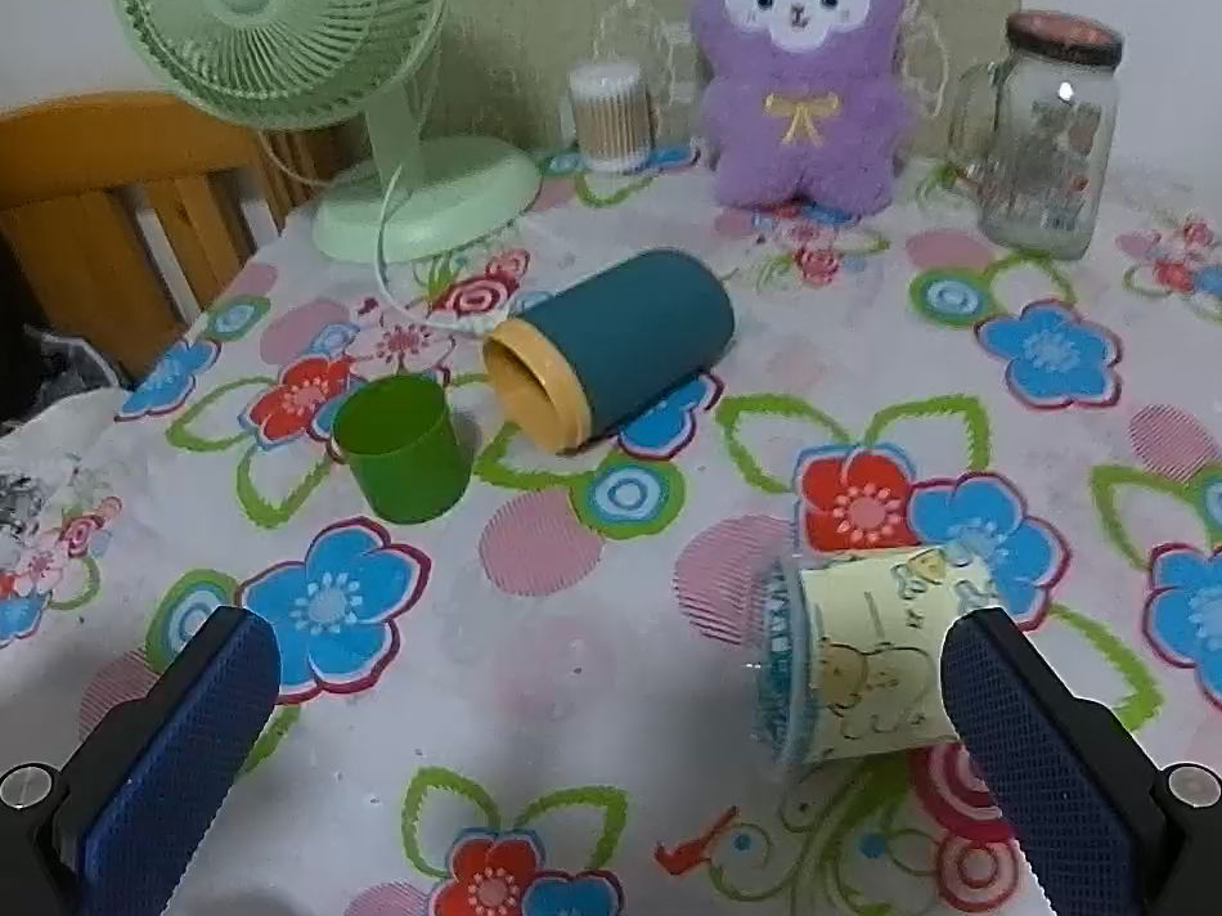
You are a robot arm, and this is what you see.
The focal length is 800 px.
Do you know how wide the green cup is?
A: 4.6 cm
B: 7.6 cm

A: 4.6 cm

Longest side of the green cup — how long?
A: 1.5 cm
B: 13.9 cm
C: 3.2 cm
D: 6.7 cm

D: 6.7 cm

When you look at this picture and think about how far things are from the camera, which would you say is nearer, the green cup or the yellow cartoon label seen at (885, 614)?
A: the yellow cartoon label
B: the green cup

A: the yellow cartoon label

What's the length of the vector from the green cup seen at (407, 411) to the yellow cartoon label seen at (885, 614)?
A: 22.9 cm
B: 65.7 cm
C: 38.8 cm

A: 22.9 cm

